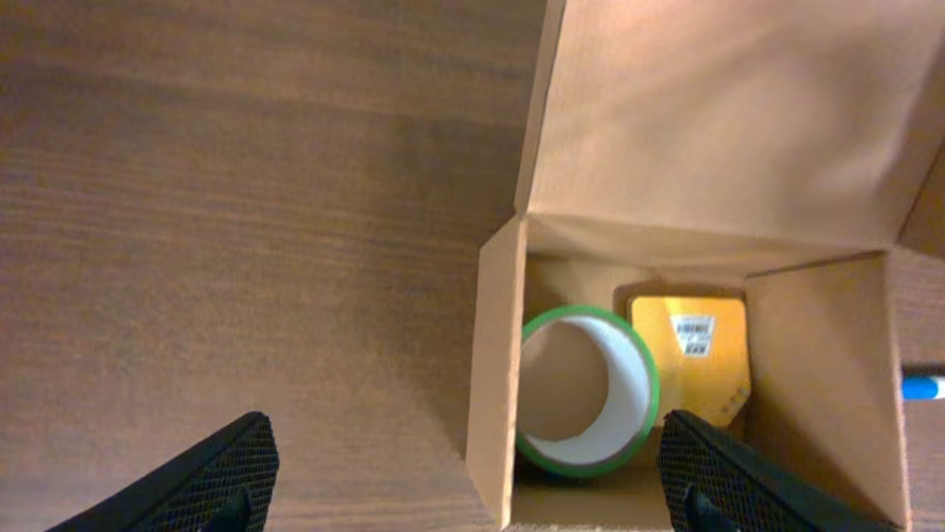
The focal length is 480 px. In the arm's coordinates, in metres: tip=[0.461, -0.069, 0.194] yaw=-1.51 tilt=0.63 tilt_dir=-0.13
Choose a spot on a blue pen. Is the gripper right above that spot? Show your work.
Blue pen: pixel (917, 386)
Spot straight below the gripper: (425, 375)
Gap right in the image ≈ 0.337 m
Gap up in the image ≈ -0.007 m
Image right, in the arm's axes = (cos(yaw), sin(yaw)) = (cos(-1.51), sin(-1.51)) = (0.061, -0.998)
Image up, in the arm's axes = (-sin(yaw), cos(yaw)) = (0.998, 0.061)
Move = gap right × image right + gap up × image up = 0.337 × (0.061, -0.998) + (-0.007) × (0.998, 0.061) = (0.014, -0.337) m
New position = tip + move = (0.461, -0.069) + (0.014, -0.337) = (0.475, -0.406) m
Distance to move = √(0.014² + (-0.337)²) = 0.337 m
Lined up (within 0.02 m)? 0.337 ≥ 0.02, so no
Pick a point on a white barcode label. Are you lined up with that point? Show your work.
White barcode label: pixel (694, 327)
Spot straight below the gripper: (425, 375)
Gap right in the image ≈ 0.169 m
Gap up in the image ≈ 0.031 m
Image right, in the arm's axes = (cos(yaw), sin(yaw)) = (cos(-1.51), sin(-1.51)) = (0.061, -0.998)
Image up, in the arm's axes = (-sin(yaw), cos(yaw)) = (0.998, 0.061)
Move = gap right × image right + gap up × image up = 0.169 × (0.061, -0.998) + 0.031 × (0.998, 0.061) = (0.041, -0.167) m
New position = tip + move = (0.461, -0.069) + (0.041, -0.167) = (0.502, -0.236) m
Distance to move = √(0.041² + (-0.167)²) = 0.172 m
Lined up (within 0.02 m)? 0.172 ≥ 0.02, so no
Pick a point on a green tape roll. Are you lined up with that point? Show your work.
Green tape roll: pixel (582, 457)
Spot straight below the gripper: (425, 375)
Gap right in the image ≈ 0.084 m
Gap up in the image ≈ -0.041 m
Image right, in the arm's axes = (cos(yaw), sin(yaw)) = (cos(-1.51), sin(-1.51)) = (0.061, -0.998)
Image up, in the arm's axes = (-sin(yaw), cos(yaw)) = (0.998, 0.061)
Move = gap right × image right + gap up × image up = 0.084 × (0.061, -0.998) + (-0.041) × (0.998, 0.061) = (-0.036, -0.086) m
New position = tip + move = (0.461, -0.069) + (-0.036, -0.086) = (0.425, -0.155) m
Distance to move = √((-0.036)² + (-0.086)²) = 0.093 m
Lined up (within 0.02 m)? 0.093 ≥ 0.02, so no
